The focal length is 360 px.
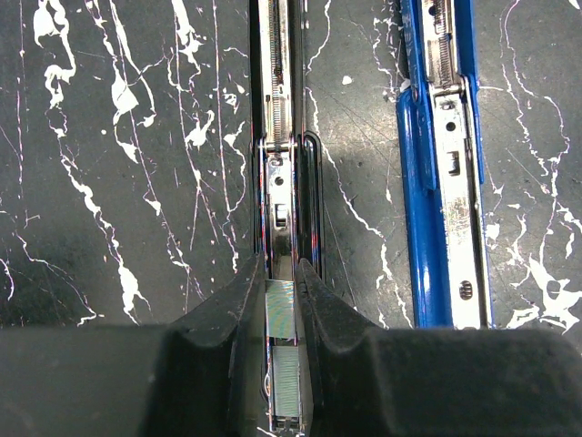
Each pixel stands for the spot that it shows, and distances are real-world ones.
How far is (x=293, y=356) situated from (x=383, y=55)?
151mm

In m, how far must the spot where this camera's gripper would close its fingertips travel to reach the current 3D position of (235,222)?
0.056

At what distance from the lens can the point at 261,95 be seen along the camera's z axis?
160mm

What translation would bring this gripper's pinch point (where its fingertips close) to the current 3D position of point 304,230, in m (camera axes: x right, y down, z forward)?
(0.011, -0.014, 0.020)

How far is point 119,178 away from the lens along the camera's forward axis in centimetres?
20.3

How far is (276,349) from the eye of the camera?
17.0cm

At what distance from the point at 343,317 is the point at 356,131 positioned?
119mm

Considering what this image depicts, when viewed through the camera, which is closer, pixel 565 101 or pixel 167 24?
pixel 565 101

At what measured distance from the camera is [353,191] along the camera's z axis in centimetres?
18.4

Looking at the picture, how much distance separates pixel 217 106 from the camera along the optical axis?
0.189m

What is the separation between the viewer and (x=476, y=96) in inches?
5.64

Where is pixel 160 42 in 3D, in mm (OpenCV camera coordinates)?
(-66, -95, 189)

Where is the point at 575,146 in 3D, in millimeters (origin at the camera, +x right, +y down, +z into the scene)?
(136, -35, 164)

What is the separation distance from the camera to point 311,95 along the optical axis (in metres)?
0.180

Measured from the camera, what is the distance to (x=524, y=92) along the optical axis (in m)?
0.165

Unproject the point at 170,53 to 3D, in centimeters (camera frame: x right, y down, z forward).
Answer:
(-6.1, -8.9, 18.9)

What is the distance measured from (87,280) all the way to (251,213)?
11.3cm

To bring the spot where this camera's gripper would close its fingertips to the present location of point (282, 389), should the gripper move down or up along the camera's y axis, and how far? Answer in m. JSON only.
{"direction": "down", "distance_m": 0.062}

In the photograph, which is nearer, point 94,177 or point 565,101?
point 565,101

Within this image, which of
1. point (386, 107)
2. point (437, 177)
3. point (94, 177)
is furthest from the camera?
point (94, 177)

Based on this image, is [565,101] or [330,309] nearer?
[330,309]

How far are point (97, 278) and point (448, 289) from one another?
19.5 cm

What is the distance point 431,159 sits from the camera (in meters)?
0.149

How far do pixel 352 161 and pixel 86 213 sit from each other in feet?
0.513

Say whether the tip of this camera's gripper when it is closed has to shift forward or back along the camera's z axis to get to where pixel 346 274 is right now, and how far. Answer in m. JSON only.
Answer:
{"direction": "forward", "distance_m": 0.041}

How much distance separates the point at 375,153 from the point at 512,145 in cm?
6.4

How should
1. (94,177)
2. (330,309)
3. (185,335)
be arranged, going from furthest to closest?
(94,177)
(330,309)
(185,335)
